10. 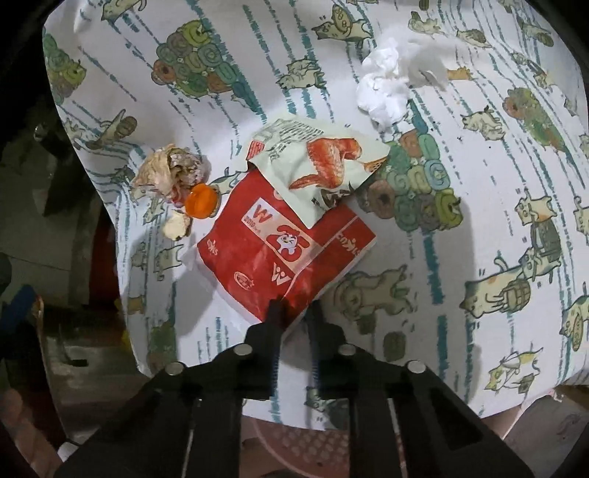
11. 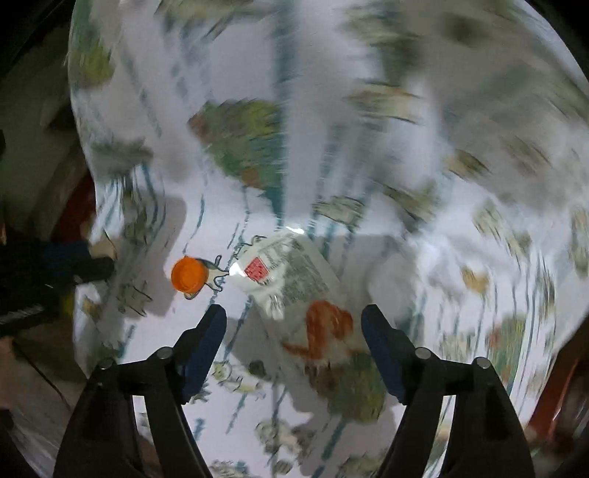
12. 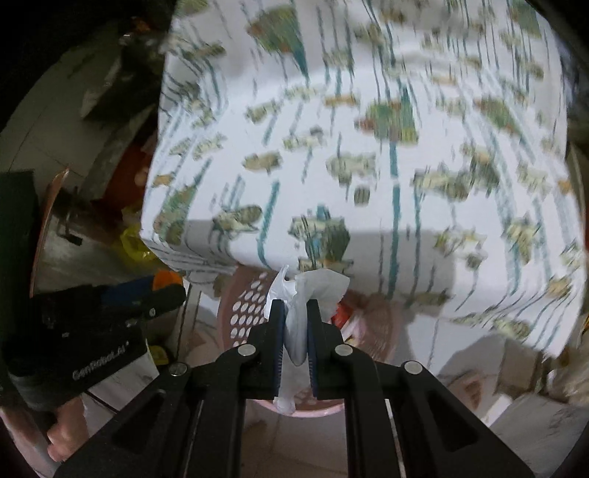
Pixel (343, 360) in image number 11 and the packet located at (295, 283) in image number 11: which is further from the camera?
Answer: the packet located at (295, 283) in image number 11
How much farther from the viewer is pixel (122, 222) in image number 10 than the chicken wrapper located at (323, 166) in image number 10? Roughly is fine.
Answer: 4 in
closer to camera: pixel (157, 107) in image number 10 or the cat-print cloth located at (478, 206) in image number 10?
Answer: the cat-print cloth located at (478, 206) in image number 10
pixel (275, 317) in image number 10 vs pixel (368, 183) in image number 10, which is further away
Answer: pixel (368, 183) in image number 10
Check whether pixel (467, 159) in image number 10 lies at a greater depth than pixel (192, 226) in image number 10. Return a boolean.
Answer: false
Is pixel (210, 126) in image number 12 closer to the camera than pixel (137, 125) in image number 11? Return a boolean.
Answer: false
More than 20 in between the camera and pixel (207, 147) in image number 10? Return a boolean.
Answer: false
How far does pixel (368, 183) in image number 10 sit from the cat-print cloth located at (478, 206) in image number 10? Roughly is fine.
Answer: 3 in
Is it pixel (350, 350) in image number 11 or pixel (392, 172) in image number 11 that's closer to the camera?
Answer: pixel (392, 172) in image number 11
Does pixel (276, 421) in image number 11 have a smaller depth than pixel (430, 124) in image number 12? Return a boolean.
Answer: true
